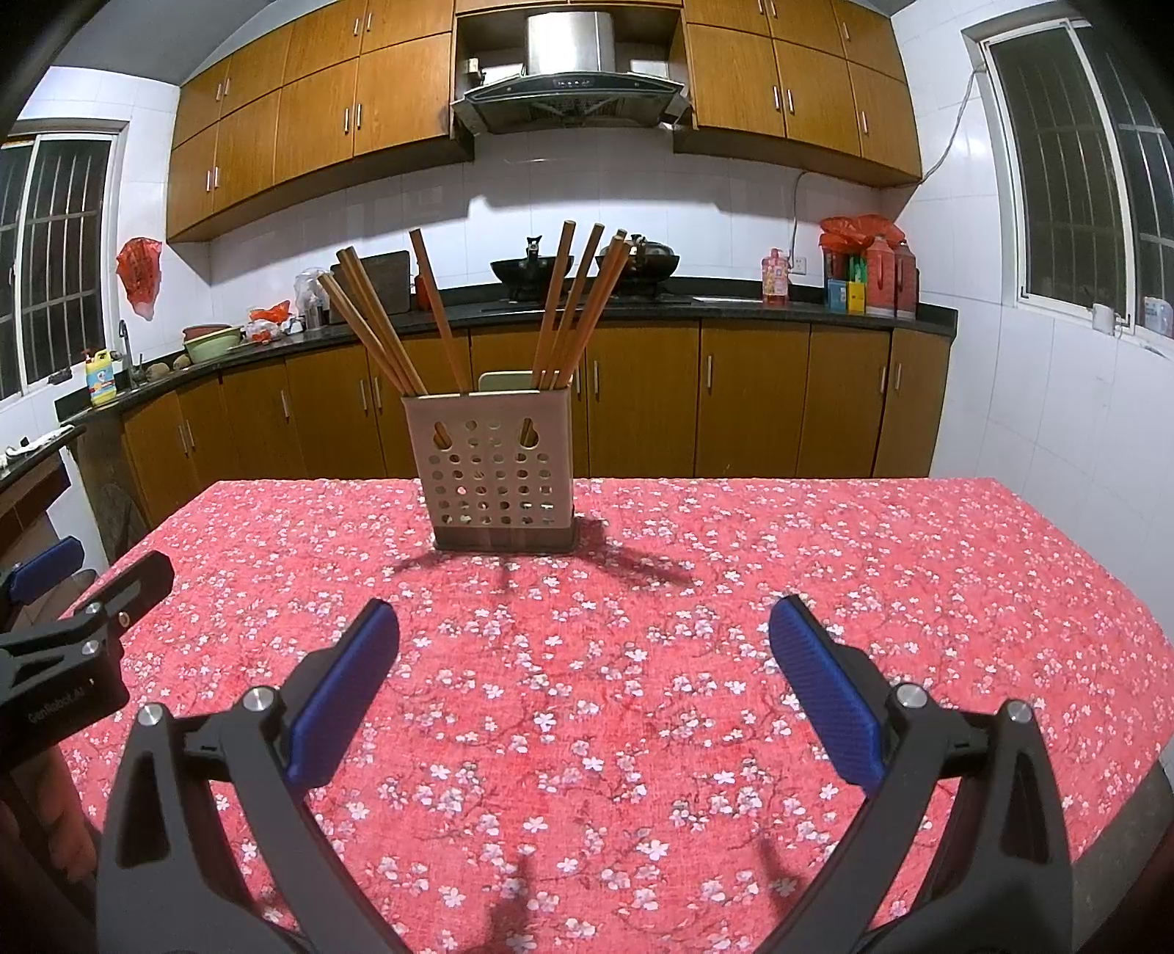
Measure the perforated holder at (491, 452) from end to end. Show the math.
Physical size ≈ 15.5 cm
Endpoints: (485, 375), (492, 552)
Size in the image = √((492 − 485)² + (552 − 375)²) = 177 px
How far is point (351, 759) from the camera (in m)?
0.189
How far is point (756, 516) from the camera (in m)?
0.430
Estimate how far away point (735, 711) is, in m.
0.223
